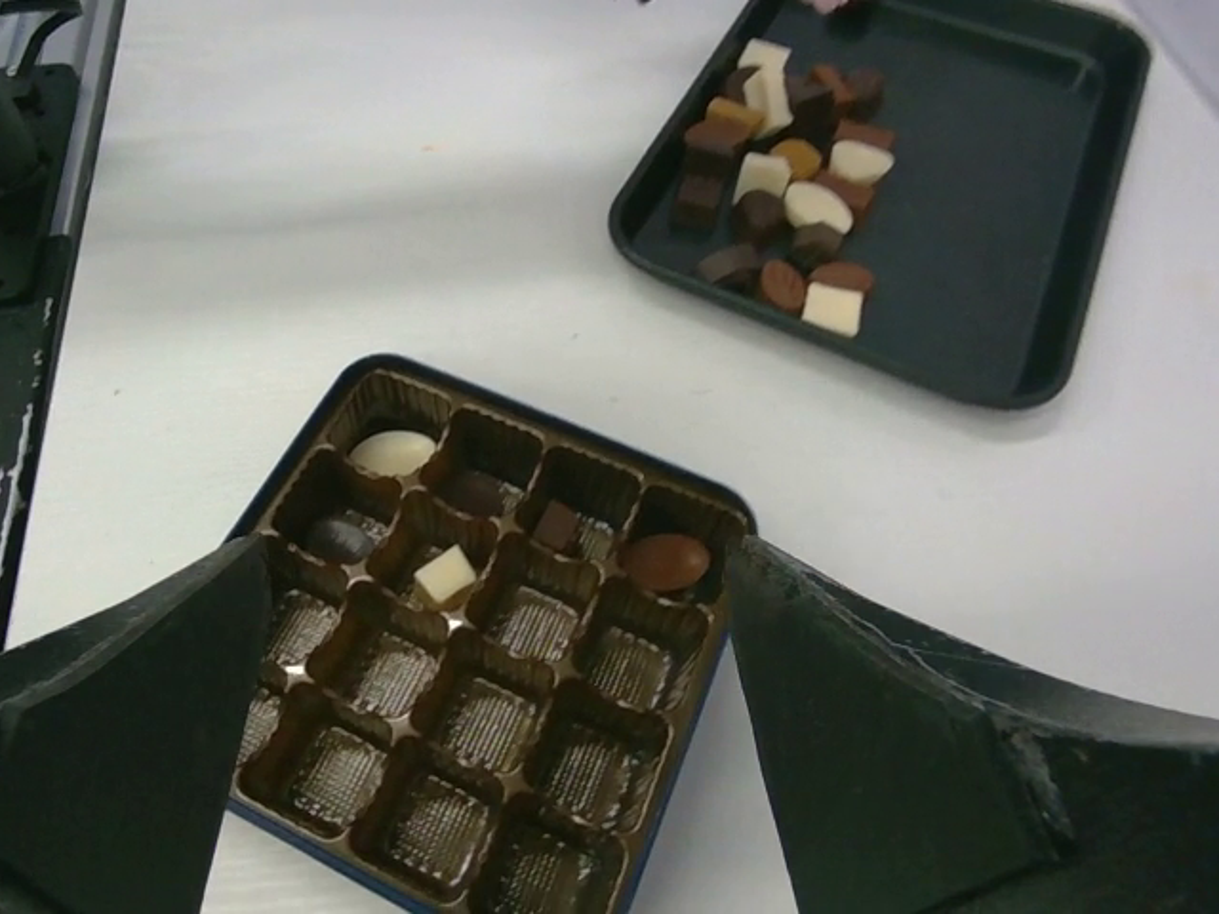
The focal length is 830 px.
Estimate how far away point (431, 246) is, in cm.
46.1
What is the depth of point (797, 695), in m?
0.112
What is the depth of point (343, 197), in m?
0.481
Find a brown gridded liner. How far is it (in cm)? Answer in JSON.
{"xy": [509, 715], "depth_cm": 32.9}
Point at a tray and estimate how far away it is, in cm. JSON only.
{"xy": [1014, 75], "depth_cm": 53.4}
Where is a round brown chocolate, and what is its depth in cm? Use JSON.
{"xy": [778, 277], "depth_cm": 42.7}
